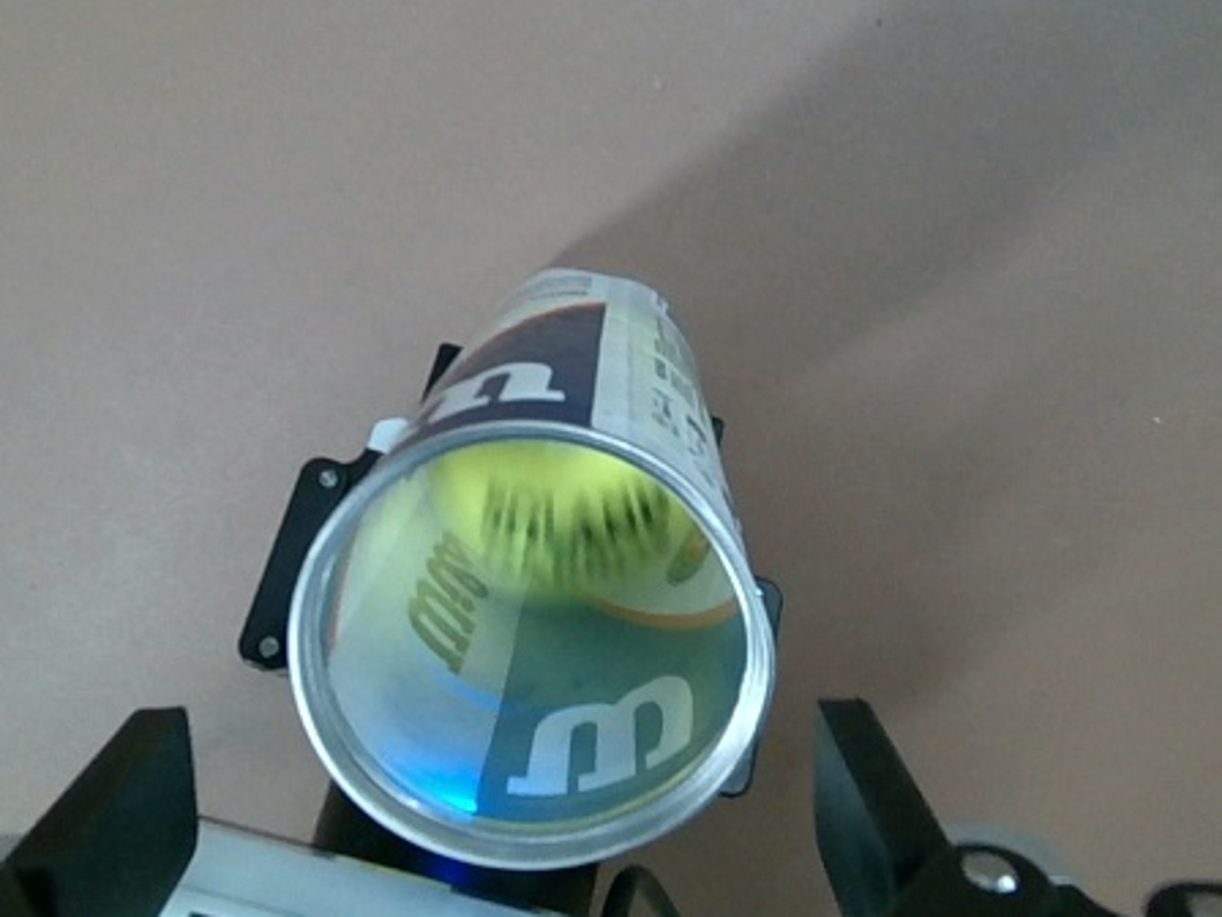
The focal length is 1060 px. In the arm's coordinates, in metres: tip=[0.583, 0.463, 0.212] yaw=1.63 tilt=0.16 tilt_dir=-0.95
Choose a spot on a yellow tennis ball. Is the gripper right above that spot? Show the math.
Yellow tennis ball: at (541, 525)
Spot straight below the gripper: (554, 580)
Gap right in the image ≈ -0.003 m
Gap up in the image ≈ 0.009 m
Image right, in the arm's axes = (cos(yaw), sin(yaw)) = (cos(1.63), sin(1.63)) = (-0.059, 0.998)
Image up, in the arm's axes = (-sin(yaw), cos(yaw)) = (-0.998, -0.059)
Move = gap right × image right + gap up × image up = -0.003 × (-0.059, 0.998) + 0.009 × (-0.998, -0.059) = (-0.009, -0.004) m
Target = tip + move = (0.583, 0.463) + (-0.009, -0.004) = (0.574, 0.459) m
Length of the move = √((-0.009)² + (-0.004)²) = 0.010 m
Lined up (within 0.02 m)? 0.010 < 0.02, so yes
